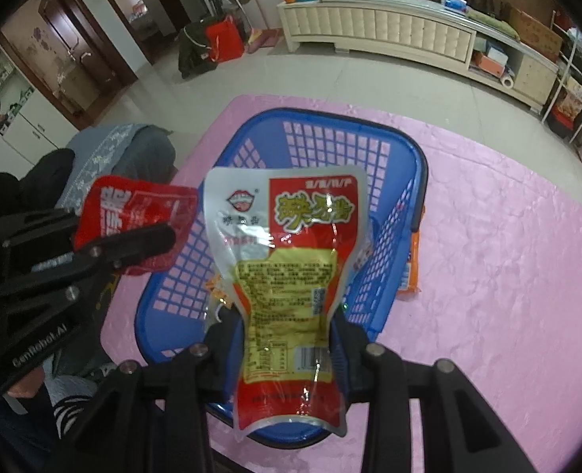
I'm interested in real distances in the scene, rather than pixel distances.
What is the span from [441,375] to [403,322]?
0.18 m

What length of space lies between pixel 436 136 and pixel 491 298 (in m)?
0.24

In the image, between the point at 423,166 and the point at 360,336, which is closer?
the point at 360,336

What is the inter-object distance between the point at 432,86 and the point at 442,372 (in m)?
1.31

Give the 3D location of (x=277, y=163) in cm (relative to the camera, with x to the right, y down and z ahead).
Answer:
(-1.5, -8.1, 26.3)

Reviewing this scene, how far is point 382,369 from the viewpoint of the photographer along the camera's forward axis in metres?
0.07

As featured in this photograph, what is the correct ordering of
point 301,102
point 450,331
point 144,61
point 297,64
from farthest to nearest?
point 144,61 > point 297,64 > point 301,102 > point 450,331

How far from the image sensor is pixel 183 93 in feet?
4.18

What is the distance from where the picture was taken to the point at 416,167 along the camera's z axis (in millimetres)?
159

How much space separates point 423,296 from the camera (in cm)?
22.6

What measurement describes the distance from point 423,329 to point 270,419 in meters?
0.20

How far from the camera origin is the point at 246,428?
8.2 centimetres

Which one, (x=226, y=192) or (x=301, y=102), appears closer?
(x=226, y=192)

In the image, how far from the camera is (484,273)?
21.5cm

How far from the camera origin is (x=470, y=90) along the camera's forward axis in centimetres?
84.1

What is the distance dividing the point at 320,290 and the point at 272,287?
21 millimetres

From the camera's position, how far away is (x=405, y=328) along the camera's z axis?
218mm

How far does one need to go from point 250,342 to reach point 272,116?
19.7 centimetres

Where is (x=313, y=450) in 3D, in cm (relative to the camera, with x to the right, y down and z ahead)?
(2.6, 22.7, 18.4)

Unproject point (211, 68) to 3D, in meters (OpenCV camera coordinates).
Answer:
(-0.531, -1.138, 1.300)

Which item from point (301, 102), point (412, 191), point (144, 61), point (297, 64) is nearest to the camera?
point (412, 191)

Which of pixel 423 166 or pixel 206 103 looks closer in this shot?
pixel 423 166

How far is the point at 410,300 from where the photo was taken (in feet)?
0.75
